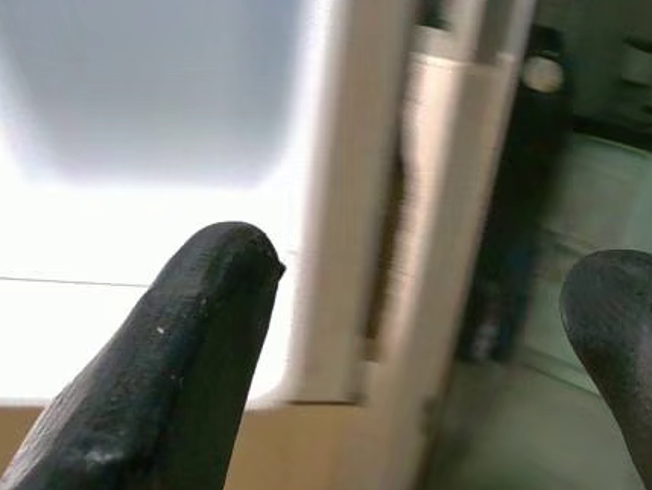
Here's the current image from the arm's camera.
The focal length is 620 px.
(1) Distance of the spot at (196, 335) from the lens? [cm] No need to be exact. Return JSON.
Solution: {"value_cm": 7}
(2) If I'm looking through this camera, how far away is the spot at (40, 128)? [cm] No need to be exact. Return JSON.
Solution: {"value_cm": 29}
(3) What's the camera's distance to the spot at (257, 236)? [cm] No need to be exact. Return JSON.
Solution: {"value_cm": 10}
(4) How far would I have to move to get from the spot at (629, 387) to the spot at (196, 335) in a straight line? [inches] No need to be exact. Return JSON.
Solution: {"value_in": 2}
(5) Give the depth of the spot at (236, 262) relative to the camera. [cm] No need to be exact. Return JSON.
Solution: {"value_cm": 9}
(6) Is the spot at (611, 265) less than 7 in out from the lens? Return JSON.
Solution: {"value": true}
